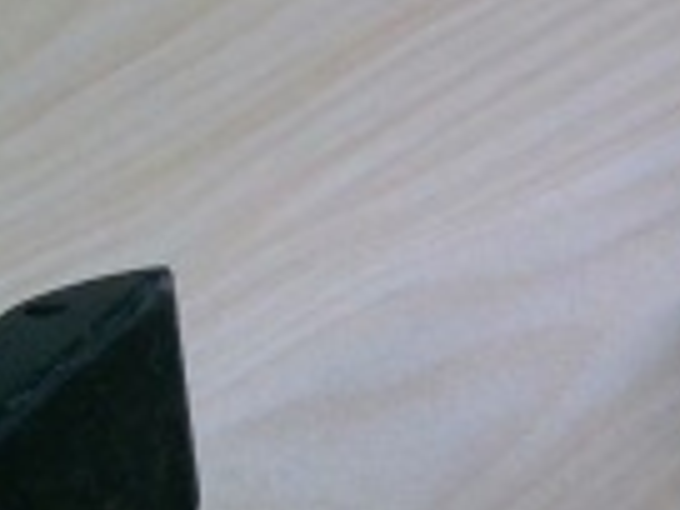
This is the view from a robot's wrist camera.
Which is further into the scene, pixel x=12, y=487 or pixel x=632, y=97? Return JSON.
Answer: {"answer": "pixel x=632, y=97"}
Compute the depth of pixel x=312, y=12 in camera coordinates. I need it in mm. Return JSON.
Answer: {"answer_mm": 251}
depth from camera for pixel x=192, y=17
I need it in mm. Return JSON.
Answer: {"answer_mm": 254}
How far away from the viewer does pixel x=192, y=112 sit, in mm? Return JSON.
Answer: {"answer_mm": 241}
Find the distance between pixel x=237, y=37 and the camera. I need it in mm. Return JSON.
Answer: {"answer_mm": 250}
Estimate the distance from the camera to pixel x=677, y=187. I need it in mm. Return JSON.
Answer: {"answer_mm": 216}
Calculate the distance from pixel x=192, y=112 to pixel x=677, y=187. I need it in mm. Return JSON.
Answer: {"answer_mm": 102}
How far off is pixel x=12, y=487 from pixel x=312, y=12, in mm? Return JSON.
Answer: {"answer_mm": 187}
